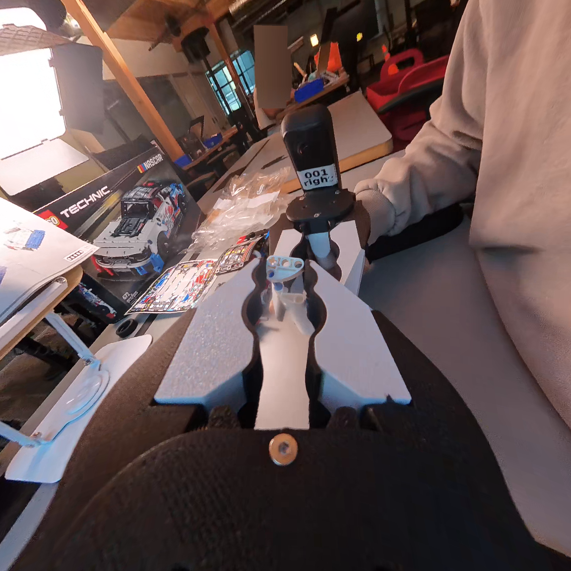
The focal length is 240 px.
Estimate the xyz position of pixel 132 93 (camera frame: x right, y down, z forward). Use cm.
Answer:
(-216.2, -271.6, 338.5)

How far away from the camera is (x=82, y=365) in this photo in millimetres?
496

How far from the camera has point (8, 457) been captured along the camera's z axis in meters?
0.382

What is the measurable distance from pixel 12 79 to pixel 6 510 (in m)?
0.650

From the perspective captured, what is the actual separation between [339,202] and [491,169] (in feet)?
0.449

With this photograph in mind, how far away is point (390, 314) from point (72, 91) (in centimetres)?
72.7

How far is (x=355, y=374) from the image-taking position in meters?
0.070

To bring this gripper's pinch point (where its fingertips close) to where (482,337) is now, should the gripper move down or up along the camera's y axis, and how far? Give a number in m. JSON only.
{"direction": "down", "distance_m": 0.062}

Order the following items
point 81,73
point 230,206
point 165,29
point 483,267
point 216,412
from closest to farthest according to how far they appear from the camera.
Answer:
1. point 216,412
2. point 483,267
3. point 81,73
4. point 230,206
5. point 165,29

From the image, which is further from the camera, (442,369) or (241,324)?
(442,369)

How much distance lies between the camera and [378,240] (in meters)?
0.349

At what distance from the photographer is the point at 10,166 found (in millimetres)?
506

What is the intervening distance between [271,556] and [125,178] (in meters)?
0.737

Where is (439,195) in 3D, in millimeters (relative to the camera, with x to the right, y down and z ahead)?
(208, -121, 324)

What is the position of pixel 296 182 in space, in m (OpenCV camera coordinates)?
(0.033, -0.294, 0.683)

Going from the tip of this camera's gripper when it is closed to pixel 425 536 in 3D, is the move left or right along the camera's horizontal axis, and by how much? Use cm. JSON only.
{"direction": "right", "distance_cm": 2.3}

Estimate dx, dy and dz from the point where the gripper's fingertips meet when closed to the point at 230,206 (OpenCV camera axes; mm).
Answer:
(-160, -213, 539)

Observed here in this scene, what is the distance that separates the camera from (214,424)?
5.7 centimetres

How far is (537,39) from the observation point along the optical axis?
16.5cm

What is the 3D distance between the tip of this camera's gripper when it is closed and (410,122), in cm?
104.2

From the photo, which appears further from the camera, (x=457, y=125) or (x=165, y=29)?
(x=165, y=29)

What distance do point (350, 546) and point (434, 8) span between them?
5.244 metres

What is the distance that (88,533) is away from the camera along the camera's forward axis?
1.56 inches

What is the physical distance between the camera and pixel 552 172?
0.524 feet

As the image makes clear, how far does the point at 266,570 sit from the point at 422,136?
1.446ft

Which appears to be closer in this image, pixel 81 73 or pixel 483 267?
pixel 483 267

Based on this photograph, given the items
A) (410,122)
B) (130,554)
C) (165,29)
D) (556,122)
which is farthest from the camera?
(165,29)
